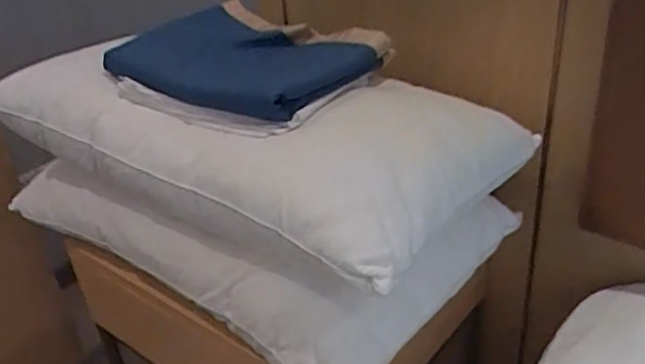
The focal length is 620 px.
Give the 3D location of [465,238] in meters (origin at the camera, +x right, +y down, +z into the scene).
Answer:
(0.174, 0.069, 0.763)

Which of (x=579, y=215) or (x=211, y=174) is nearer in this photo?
(x=211, y=174)

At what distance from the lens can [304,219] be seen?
624mm

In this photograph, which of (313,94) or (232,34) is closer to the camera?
(313,94)

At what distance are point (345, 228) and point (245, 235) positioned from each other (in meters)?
0.140

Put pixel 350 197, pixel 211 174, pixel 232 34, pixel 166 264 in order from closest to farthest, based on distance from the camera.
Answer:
pixel 350 197
pixel 211 174
pixel 166 264
pixel 232 34

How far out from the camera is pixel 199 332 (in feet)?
2.722

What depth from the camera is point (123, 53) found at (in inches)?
32.99

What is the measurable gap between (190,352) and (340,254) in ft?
1.308

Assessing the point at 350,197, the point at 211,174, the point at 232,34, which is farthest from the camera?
the point at 232,34

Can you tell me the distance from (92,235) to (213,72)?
1.052 feet

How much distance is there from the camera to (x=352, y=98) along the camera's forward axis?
792 millimetres

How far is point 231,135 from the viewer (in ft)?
2.388

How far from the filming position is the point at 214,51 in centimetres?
85.5

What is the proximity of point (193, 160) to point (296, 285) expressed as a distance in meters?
0.194

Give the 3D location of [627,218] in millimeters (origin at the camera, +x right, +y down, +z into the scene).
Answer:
(422, 51, 882)

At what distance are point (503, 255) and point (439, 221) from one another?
1.329 ft

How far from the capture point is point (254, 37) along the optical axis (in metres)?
0.872

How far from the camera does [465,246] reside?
77.0 cm

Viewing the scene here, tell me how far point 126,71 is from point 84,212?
226 mm

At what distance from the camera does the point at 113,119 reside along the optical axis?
2.661 feet

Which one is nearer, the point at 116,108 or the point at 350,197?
the point at 350,197

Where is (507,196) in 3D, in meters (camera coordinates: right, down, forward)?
(0.279, 0.022, 0.952)
